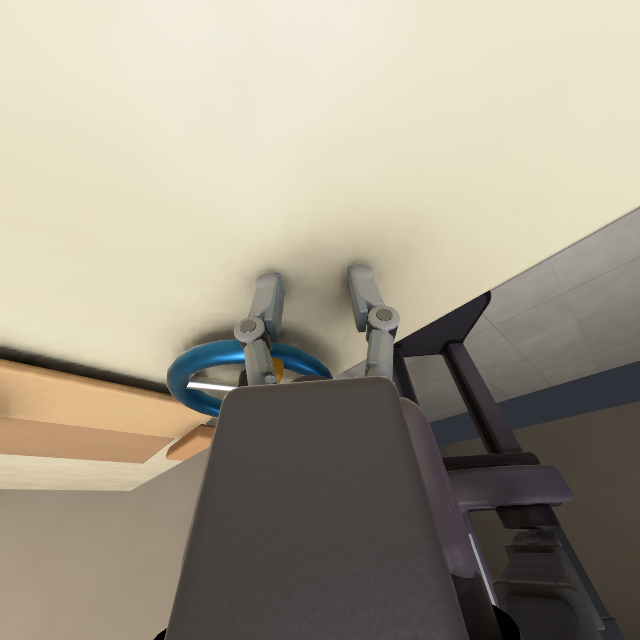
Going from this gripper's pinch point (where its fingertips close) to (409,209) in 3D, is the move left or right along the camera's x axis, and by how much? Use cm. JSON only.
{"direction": "right", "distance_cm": 4.2}

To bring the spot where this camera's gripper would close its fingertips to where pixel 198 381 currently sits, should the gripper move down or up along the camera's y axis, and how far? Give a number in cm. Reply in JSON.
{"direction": "down", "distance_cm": 6.0}

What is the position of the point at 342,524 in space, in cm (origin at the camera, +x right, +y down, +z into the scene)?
(0.3, 2.5, 2.8)

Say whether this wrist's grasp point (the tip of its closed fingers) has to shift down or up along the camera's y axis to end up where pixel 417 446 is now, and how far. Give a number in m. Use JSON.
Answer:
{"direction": "down", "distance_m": 0.043}

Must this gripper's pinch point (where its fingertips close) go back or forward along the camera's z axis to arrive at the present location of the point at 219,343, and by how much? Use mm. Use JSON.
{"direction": "forward", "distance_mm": 19}

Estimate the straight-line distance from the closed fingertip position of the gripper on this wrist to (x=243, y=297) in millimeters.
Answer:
45

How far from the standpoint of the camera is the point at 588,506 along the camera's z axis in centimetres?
304.4

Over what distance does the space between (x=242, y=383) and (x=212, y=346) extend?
5.0 cm

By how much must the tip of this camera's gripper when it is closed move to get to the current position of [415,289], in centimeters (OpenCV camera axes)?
(5.9, -0.4, 1.7)

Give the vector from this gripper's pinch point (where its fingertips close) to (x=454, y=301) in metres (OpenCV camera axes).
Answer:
(0.088, 0.003, 0.026)

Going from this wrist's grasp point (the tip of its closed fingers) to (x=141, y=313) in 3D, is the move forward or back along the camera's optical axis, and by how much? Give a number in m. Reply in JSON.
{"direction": "forward", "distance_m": 0.022}

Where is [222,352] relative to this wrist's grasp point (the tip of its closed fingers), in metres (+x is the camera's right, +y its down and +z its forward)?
(-0.055, 0.034, 0.016)

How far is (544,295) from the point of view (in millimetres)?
1438

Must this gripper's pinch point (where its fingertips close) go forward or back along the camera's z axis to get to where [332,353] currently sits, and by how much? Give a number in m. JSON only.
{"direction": "forward", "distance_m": 0.066}

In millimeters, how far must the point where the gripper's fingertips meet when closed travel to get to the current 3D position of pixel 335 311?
32

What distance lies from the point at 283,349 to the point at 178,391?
8.9 centimetres

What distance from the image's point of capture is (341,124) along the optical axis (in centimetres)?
7.7

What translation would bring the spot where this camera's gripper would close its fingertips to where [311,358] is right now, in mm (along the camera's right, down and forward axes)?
(-3, 40, 34)

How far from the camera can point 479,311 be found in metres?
1.111

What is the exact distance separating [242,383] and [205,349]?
0.049 meters
